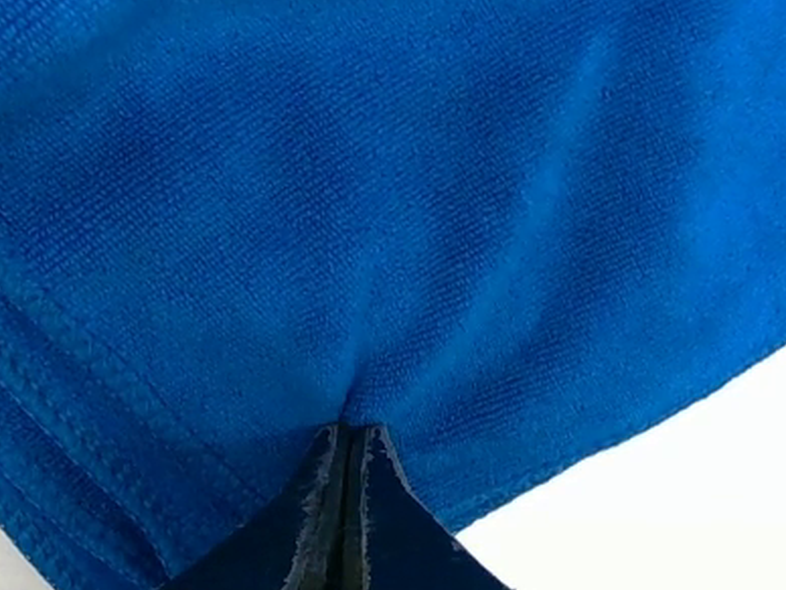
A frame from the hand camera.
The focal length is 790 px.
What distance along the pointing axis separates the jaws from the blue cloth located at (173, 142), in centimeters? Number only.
2.0
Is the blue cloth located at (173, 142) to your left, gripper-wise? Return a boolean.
True
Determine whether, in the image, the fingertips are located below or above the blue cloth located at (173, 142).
Below
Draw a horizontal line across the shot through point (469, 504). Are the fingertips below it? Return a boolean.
False
